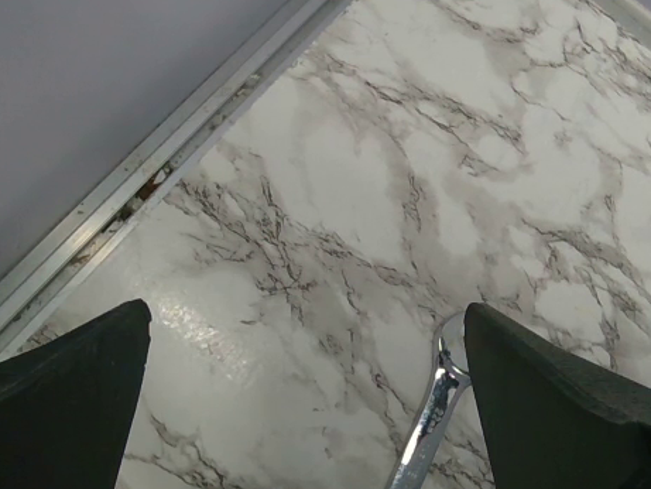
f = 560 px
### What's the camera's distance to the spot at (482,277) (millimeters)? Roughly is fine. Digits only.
380

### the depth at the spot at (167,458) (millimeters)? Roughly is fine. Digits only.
307

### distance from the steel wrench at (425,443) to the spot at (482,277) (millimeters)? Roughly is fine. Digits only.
117

